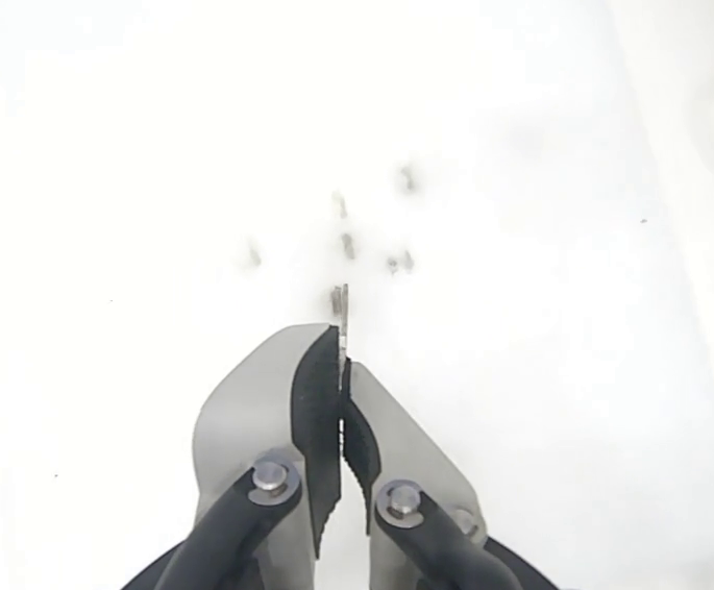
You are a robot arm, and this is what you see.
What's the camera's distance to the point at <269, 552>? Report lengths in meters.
roughly 0.079 m

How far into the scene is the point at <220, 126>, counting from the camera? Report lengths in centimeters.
roughly 17.9 cm

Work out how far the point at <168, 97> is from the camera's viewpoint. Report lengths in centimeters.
roughly 18.2 cm

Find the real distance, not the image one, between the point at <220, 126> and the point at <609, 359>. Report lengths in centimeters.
roughly 15.2 cm

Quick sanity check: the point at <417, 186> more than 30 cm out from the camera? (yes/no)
no

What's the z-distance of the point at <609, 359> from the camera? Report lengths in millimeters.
roughly 161 mm

